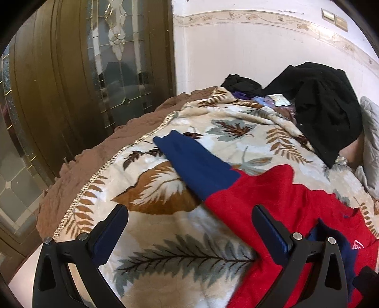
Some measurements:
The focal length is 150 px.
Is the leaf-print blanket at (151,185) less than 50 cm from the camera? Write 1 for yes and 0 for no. 1
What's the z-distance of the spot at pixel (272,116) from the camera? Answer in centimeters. Roughly 39.3 cm.
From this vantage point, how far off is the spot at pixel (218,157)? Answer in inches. Roughly 12.6 in.
